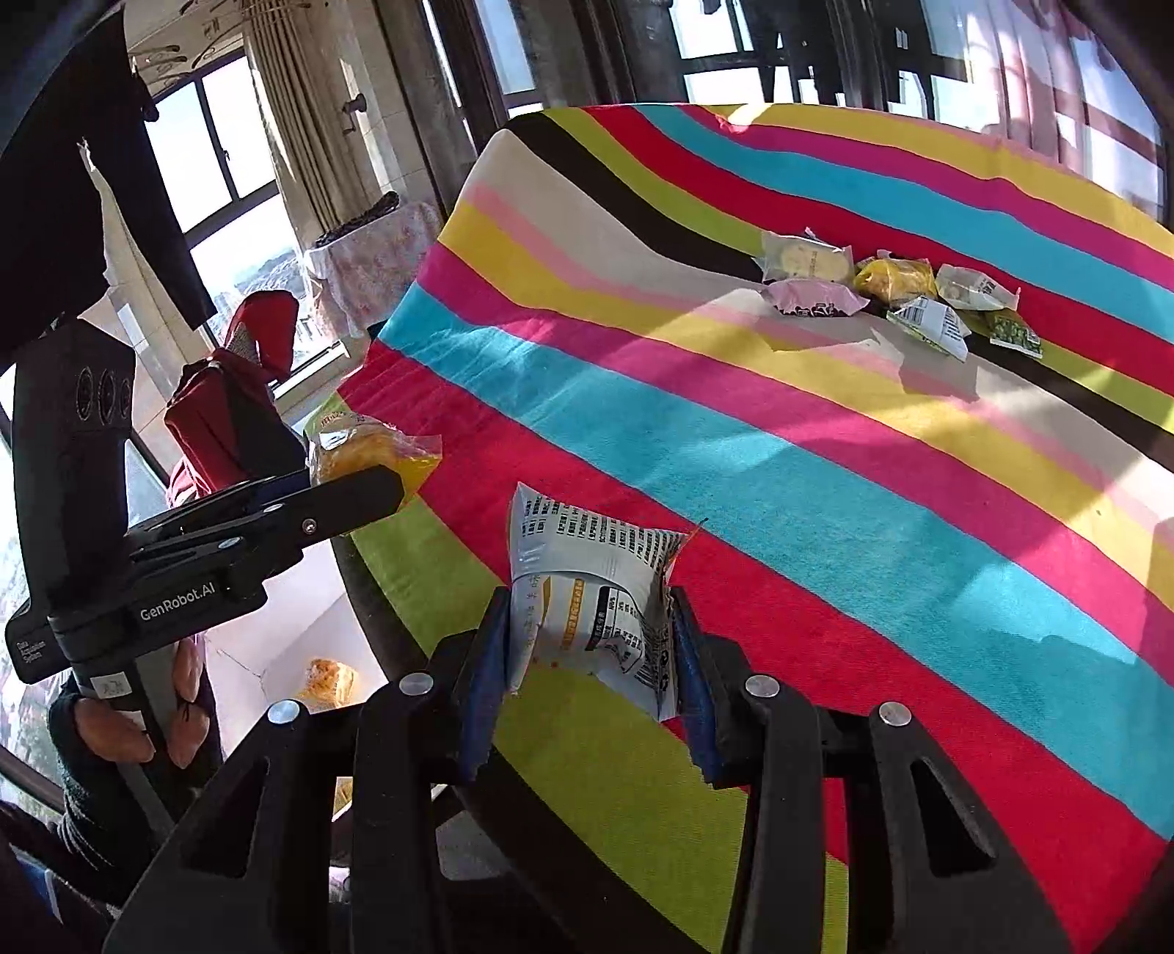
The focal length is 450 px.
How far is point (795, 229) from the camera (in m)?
0.355
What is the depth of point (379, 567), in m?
0.193
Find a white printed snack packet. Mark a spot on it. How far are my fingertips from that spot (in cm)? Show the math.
Where the fingertips would meet: pixel (593, 611), depth: about 12.9 cm
White printed snack packet: pixel (588, 594), depth: about 10.3 cm
Forward = object depth - fingertip depth = 10.3 - 12.9 = -2.6 cm
Right of the fingertips: about -0.1 cm
Down from the fingertips: about -1.2 cm
Straight-line distance = sqrt(forward^2 + right^2 + down^2) = sqrt((-2.6)^2 + (-0.1)^2 + (-1.2)^2) = 2.9 cm
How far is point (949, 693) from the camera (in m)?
0.099
